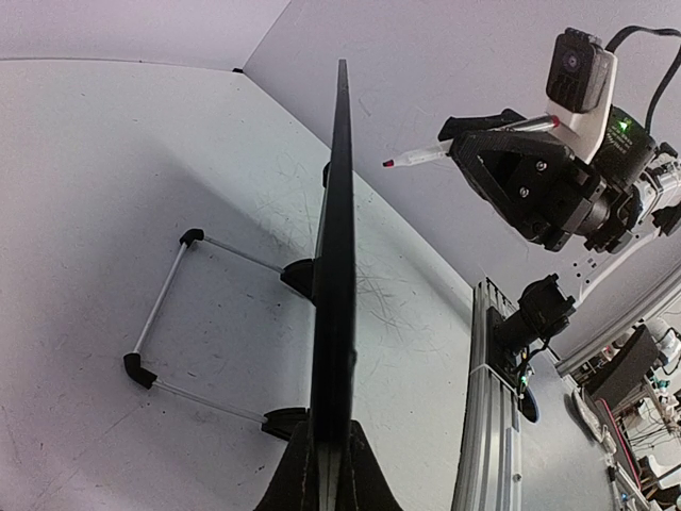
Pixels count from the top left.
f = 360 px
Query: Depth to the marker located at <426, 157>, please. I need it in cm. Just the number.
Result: 20.1
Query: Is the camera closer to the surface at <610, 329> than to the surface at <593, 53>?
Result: nope
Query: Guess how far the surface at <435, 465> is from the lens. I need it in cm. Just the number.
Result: 30.9
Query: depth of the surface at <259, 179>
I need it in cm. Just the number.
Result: 47.8
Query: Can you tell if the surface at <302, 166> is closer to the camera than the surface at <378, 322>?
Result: nope
